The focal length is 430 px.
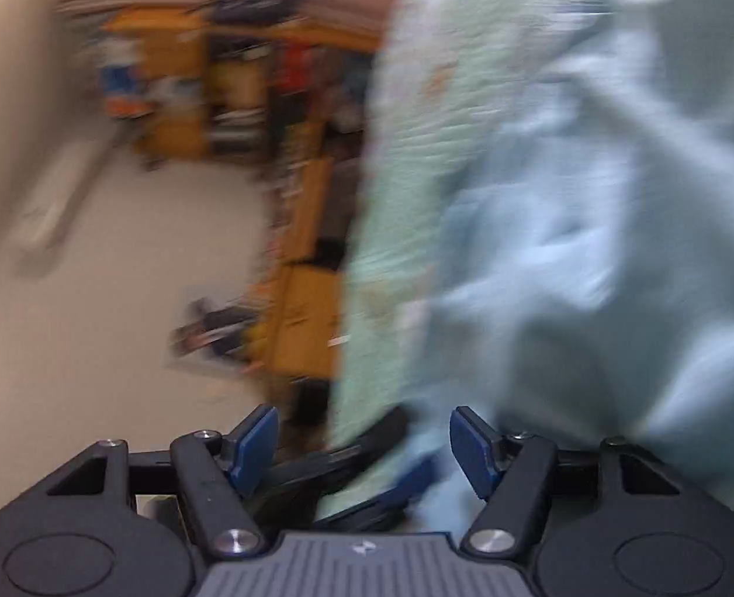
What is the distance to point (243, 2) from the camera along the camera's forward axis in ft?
5.59

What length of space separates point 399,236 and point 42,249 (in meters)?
2.16

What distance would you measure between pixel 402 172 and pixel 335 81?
61.32 inches

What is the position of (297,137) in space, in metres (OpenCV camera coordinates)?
(-0.350, -0.819, 2.109)

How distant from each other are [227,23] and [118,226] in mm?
1258

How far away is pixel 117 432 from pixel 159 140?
1.68 meters

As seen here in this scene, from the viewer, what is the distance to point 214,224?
229.2 centimetres

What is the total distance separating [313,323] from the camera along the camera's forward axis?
1.57m

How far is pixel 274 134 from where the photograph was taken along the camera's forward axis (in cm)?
226.8

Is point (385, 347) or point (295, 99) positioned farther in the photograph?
point (295, 99)

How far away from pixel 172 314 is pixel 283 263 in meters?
0.76

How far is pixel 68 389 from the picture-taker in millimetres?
1721

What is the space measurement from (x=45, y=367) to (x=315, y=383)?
150.5cm

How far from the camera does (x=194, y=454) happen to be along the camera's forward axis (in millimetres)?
82

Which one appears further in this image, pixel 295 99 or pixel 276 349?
pixel 295 99

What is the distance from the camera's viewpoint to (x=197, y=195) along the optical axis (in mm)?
2367

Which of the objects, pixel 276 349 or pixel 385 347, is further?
pixel 276 349

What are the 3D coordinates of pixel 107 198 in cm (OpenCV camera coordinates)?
(-155.0, -60.8, 224.2)

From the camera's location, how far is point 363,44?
5.958 ft

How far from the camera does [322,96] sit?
203.3 cm

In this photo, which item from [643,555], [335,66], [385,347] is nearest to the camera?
[643,555]

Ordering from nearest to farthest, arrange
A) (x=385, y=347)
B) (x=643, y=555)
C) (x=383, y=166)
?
(x=643, y=555), (x=385, y=347), (x=383, y=166)

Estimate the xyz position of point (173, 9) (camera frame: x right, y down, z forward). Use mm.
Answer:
(-1001, -1511, 1747)
